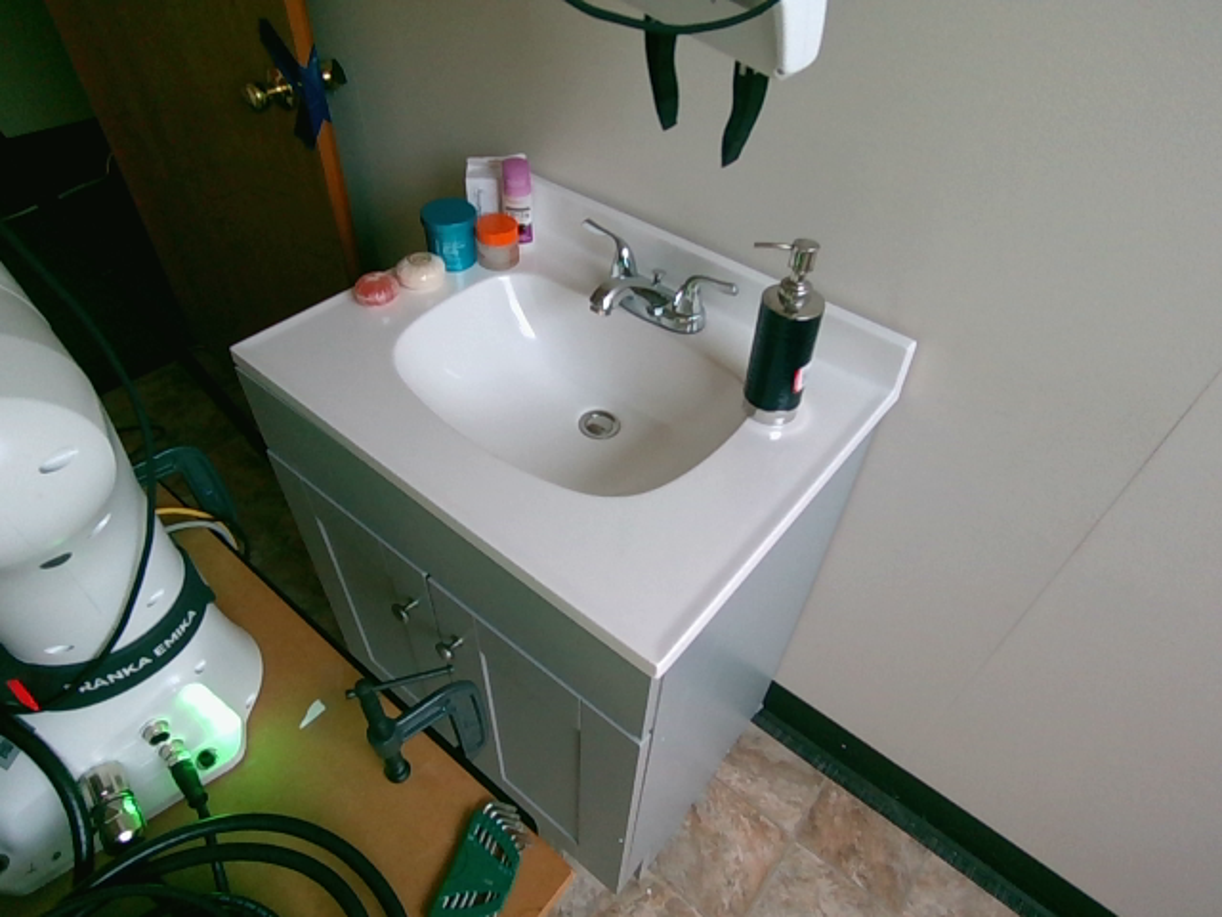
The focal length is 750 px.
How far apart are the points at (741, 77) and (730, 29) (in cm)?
3.6
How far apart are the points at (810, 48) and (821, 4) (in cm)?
2.7
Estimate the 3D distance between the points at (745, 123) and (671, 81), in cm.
9.5
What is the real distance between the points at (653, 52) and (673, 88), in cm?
4.0
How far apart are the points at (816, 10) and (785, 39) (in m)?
0.029
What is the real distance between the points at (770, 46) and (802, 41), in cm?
2.2
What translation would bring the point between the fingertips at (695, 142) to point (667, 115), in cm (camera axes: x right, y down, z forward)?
-2.5, -3.0, 1.3
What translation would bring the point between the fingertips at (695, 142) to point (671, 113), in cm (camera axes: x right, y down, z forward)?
-2.1, -3.2, 1.4
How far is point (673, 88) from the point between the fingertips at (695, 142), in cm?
5.1
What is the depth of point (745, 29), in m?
0.539
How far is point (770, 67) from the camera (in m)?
0.541
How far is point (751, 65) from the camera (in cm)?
56.2
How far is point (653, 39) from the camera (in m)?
0.626
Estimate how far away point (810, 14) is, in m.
0.513
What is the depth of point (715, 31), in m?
0.562
